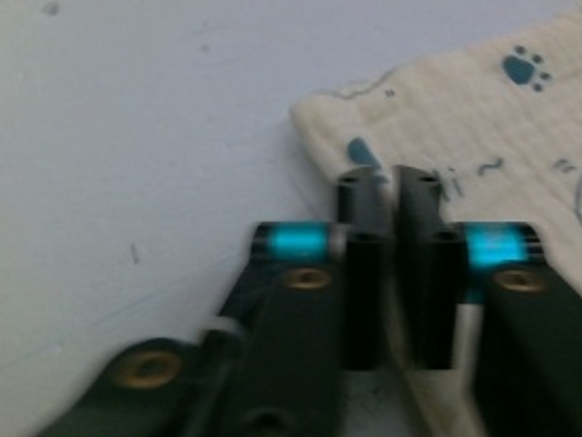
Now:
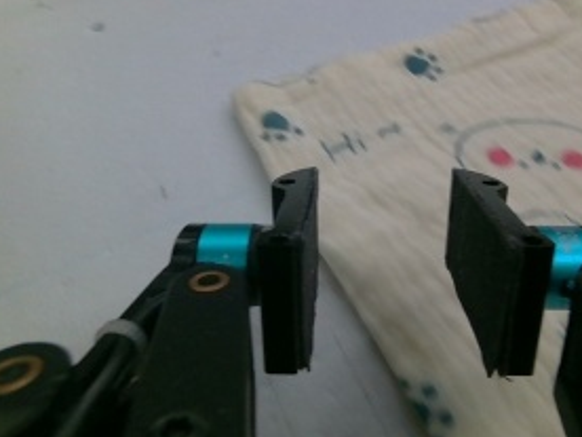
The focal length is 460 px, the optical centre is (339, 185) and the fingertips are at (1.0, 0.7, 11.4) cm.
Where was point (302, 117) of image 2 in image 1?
[380, 145]
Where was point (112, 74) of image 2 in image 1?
[71, 77]
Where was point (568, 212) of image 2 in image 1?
out of view
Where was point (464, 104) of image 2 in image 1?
out of view
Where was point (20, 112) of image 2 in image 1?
out of view
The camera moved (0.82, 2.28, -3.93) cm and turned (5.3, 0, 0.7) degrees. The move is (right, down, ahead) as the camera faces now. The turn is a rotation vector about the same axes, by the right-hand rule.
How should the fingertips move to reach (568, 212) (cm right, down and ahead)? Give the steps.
In image 1: out of view, so can't triangulate
Depth by eye ≈ 14.5 cm
Right of the camera = (x − centre x) × depth / focal length = (568 − 339) × 14.5 / 460 = 7.2 cm
Down from the camera = (y − centre y) × depth / focal length = (212 − 185) × 14.5 / 460 = 0.9 cm
Offset = (right, down, depth) − fingertips = (7.2, 0.9, 14.5) − (1.0, 0.7, 11.4) = (6.2, 0.2, 3.1) cm
Between the fingers? no
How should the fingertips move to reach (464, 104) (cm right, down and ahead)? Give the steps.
In image 1: out of view, so can't triangulate
Depth by eye ≈ 17.4 cm
Right of the camera = (x − centre x) × depth / focal length = (464 − 339) × 17.4 / 460 = 4.7 cm
Down from the camera = (y − centre y) × depth / focal length = (104 − 185) × 17.4 / 460 = -3.1 cm
Offset = (right, down, depth) − fingertips = (4.7, -3.1, 17.4) − (1.0, 0.7, 11.4) = (3.7, -3.8, 6.0) cm
Between the fingers? no
